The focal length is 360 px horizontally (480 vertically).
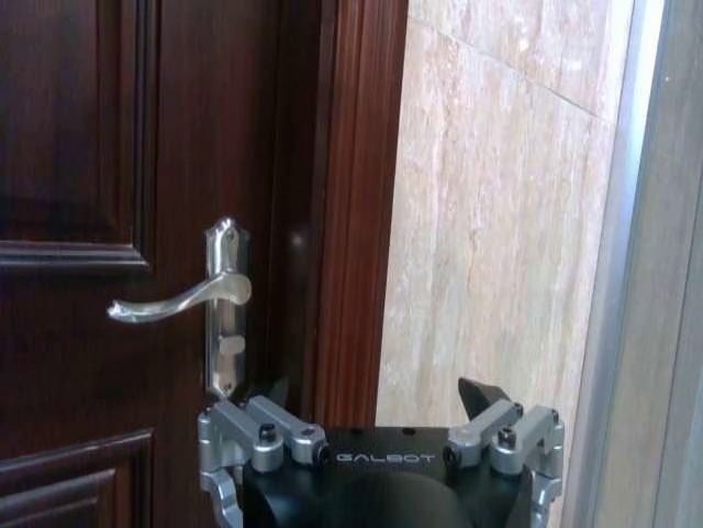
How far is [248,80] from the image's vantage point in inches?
14.81

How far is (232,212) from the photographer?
0.383m

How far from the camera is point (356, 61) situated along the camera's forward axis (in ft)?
1.028

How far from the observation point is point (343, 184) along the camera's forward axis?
0.322 meters

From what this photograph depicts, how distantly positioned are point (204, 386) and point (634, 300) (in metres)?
0.687

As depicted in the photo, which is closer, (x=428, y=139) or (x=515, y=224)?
(x=428, y=139)

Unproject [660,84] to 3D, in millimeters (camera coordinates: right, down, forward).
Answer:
(517, -234, 605)

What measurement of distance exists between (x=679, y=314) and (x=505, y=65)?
0.434 m

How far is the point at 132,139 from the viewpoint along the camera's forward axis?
1.088ft

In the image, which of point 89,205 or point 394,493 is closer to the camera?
point 394,493

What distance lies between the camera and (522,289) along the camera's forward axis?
0.519 meters

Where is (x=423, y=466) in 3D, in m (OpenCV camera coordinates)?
(0.024, 0.053, 0.127)

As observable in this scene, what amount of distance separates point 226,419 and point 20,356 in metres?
0.293

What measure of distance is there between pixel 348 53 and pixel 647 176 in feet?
1.957

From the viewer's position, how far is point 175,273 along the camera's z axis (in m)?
0.364

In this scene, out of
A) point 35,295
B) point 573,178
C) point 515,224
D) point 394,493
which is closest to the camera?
point 394,493

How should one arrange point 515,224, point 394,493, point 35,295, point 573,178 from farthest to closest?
point 573,178
point 515,224
point 35,295
point 394,493

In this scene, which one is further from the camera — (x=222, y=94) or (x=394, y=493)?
(x=222, y=94)

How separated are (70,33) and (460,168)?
0.386 meters

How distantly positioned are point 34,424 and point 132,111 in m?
0.229

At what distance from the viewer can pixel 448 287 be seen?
43.3cm

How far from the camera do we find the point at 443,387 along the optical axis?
451mm

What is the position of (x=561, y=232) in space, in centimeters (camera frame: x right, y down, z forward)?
(32.5, -4.2, 56.3)
